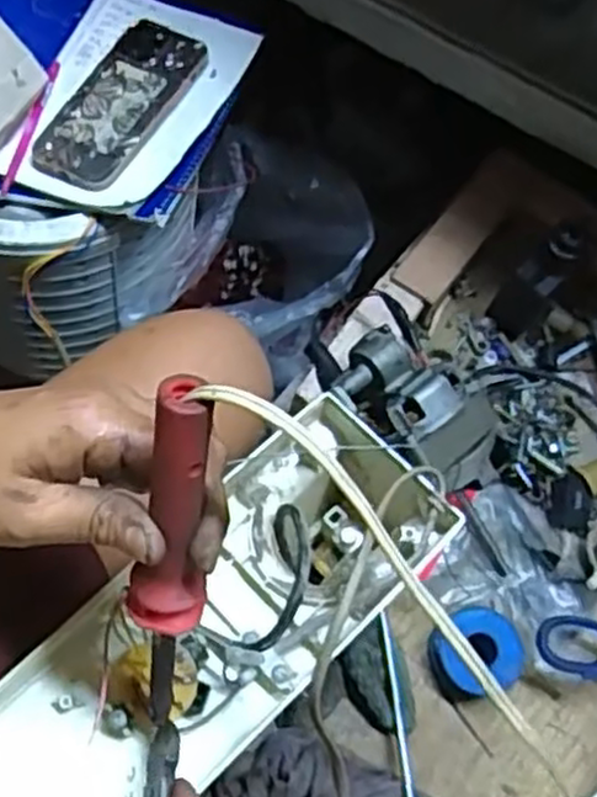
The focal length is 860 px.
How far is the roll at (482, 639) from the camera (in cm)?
56.7
